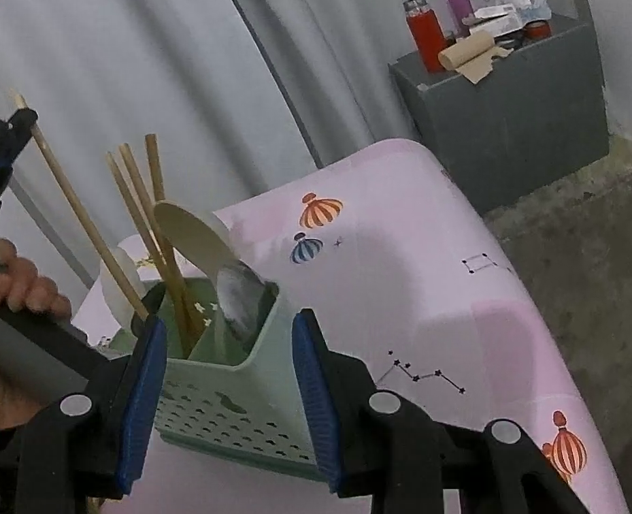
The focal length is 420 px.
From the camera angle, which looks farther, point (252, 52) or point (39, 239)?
point (39, 239)

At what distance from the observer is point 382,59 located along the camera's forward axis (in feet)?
3.76

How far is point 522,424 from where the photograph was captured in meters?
0.23

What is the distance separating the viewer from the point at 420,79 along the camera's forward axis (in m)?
0.95

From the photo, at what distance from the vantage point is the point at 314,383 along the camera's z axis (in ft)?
0.32

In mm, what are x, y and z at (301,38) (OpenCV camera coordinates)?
(-18, -547, 959)

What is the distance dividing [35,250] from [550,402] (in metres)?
1.56

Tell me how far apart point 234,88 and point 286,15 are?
0.798 feet

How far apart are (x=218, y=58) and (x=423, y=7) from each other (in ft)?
1.81

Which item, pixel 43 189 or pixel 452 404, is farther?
pixel 43 189

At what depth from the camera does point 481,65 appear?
2.871 ft

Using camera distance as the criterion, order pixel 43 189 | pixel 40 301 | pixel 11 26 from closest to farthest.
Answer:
pixel 40 301 < pixel 11 26 < pixel 43 189

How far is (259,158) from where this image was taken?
1154mm

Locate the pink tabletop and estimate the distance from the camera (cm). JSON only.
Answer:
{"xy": [469, 318], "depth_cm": 31.4}

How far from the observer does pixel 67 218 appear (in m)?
1.36

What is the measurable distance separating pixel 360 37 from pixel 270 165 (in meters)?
0.45

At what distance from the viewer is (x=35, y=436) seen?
0.06m

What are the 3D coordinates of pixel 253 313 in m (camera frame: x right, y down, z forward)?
(-0.029, 0.027, 0.196)

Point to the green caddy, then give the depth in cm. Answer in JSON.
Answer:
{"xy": [232, 386], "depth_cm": 19.6}
